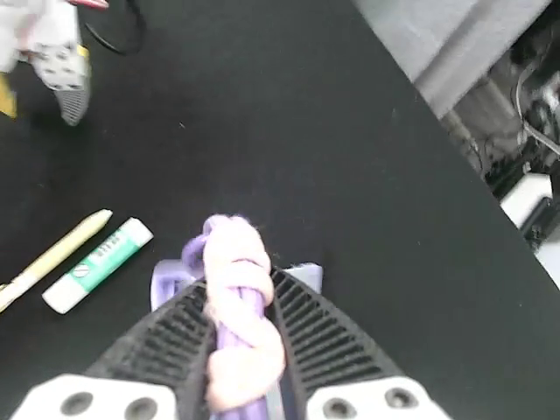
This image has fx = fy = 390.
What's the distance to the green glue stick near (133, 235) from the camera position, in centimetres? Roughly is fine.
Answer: approx. 30 centimetres
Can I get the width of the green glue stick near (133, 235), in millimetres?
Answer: approx. 20 millimetres
